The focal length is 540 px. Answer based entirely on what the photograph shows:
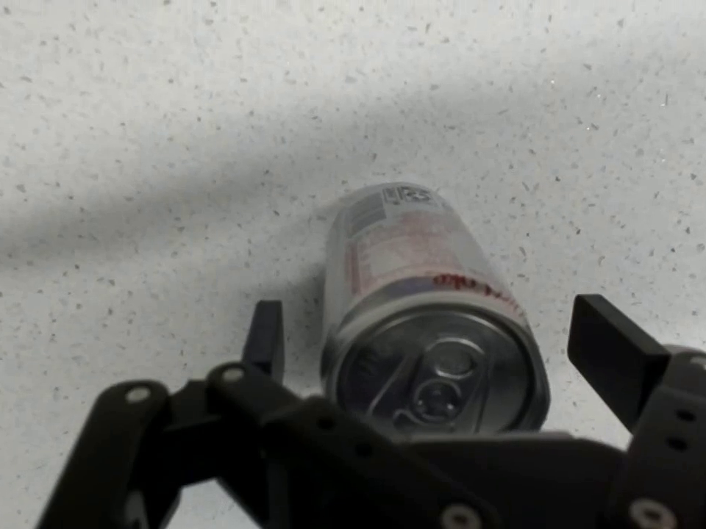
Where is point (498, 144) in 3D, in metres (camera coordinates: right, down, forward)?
(0.057, -0.047, 0.215)

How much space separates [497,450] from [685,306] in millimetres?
192

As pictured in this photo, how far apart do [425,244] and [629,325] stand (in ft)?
0.181

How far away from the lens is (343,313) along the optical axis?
13.8 cm

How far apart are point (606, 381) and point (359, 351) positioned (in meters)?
0.067

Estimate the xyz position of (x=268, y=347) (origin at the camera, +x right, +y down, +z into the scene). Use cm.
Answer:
(-2.0, 2.0, 12.8)

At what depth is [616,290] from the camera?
9.49 inches

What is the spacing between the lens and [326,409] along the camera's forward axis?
97 millimetres

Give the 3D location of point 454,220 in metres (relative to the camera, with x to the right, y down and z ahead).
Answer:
(0.034, -0.015, 0.183)

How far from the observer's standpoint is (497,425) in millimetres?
138

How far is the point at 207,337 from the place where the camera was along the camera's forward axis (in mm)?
239

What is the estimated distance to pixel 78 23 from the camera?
0.620 ft

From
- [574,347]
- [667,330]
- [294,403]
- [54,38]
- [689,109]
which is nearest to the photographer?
[294,403]

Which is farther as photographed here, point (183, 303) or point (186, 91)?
point (183, 303)

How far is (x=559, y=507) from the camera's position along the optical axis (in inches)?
3.31

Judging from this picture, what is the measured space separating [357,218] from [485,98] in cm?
7.0

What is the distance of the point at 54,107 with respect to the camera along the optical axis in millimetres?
199

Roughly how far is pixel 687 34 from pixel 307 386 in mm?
207

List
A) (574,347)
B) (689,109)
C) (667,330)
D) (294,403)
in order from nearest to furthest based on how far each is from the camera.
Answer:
(294,403) → (574,347) → (689,109) → (667,330)

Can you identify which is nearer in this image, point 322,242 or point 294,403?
point 294,403

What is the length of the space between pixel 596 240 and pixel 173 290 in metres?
0.181

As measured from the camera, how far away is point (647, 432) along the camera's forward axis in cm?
9.2
